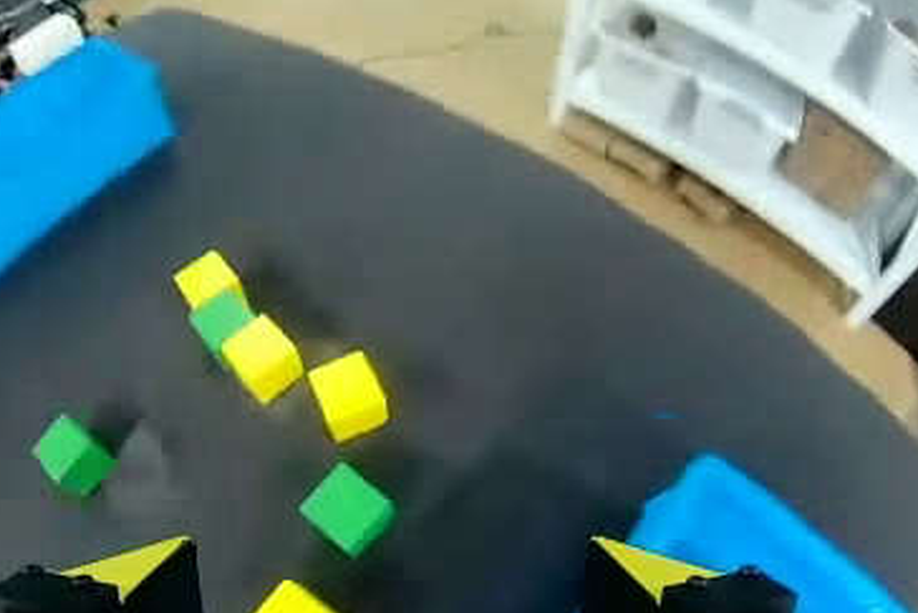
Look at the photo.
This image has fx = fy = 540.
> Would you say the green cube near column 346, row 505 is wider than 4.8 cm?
no
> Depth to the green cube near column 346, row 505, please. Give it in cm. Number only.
22.8
